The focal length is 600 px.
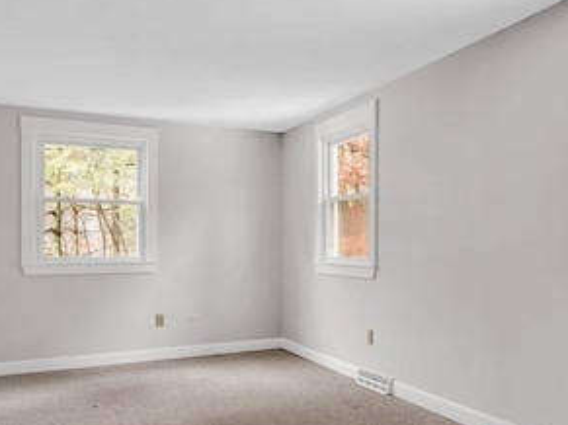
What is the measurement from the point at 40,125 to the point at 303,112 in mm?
2188

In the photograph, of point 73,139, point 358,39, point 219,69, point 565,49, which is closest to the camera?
point 565,49

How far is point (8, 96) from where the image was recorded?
5.04 metres

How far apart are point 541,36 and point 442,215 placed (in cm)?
121

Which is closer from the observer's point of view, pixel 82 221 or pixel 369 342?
pixel 369 342

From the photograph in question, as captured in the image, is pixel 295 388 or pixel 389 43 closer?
pixel 389 43

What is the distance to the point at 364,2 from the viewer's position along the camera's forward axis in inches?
118

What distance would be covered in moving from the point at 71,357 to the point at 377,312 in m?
2.72

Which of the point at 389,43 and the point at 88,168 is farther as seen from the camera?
the point at 88,168

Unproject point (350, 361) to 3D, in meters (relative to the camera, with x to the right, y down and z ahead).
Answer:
(0.54, 1.20, 4.74)

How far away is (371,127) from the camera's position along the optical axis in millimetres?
4533

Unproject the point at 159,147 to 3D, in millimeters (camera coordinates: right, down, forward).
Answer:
(-1103, -586, 5761)

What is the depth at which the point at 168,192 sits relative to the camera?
5.78 m

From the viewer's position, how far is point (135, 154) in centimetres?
579

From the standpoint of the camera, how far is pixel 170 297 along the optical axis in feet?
18.8

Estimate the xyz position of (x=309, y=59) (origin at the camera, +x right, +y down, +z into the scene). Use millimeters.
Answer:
(180, -965, 3890)

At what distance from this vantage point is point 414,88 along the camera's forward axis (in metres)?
4.04

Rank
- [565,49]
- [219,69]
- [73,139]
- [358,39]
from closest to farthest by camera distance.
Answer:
[565,49] < [358,39] < [219,69] < [73,139]

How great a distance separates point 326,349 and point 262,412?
141cm

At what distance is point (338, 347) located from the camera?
16.2ft

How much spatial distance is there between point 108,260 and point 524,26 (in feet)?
13.1

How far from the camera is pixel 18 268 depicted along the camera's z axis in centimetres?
530

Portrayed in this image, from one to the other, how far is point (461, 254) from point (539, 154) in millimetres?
812
